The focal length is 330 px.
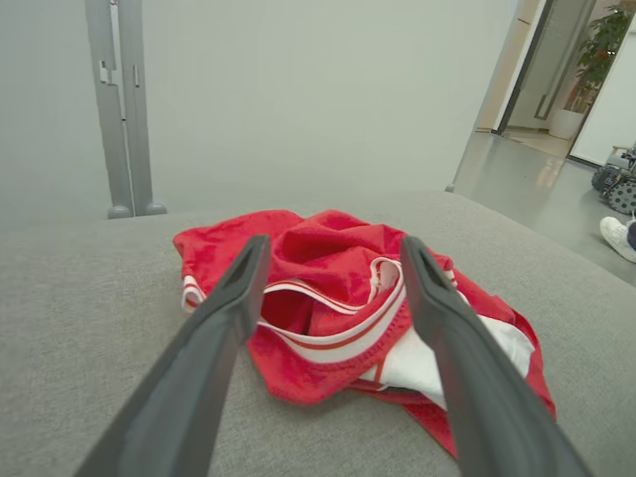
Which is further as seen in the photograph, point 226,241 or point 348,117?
point 348,117

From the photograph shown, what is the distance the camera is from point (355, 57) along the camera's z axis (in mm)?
734

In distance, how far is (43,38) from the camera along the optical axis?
0.467 metres

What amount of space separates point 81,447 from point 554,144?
4635 millimetres

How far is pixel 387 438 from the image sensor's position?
0.208 meters

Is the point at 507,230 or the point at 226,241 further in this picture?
the point at 507,230

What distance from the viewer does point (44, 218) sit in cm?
59.5

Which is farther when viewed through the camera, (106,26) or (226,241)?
(106,26)

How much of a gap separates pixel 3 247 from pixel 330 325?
32.9 cm

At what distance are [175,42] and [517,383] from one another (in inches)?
26.96

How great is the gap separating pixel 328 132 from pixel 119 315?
26.17 inches

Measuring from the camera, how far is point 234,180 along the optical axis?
747mm

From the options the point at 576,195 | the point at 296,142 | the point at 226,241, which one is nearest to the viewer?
the point at 226,241

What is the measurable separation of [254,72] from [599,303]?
2.278 feet

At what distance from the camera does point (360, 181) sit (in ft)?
3.088

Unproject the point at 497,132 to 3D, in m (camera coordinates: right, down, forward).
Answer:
(2.199, -1.293, 3.814)

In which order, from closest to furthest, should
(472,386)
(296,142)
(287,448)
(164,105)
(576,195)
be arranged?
(472,386) < (287,448) < (164,105) < (296,142) < (576,195)

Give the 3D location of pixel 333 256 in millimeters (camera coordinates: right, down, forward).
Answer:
(12, 14, 248)

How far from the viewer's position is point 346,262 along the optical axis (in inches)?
9.43

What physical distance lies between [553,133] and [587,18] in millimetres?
1257

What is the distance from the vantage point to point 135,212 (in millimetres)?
676

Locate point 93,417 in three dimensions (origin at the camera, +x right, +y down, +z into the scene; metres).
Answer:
(-0.130, 0.104, 0.187)

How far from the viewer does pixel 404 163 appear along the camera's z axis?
0.990 m
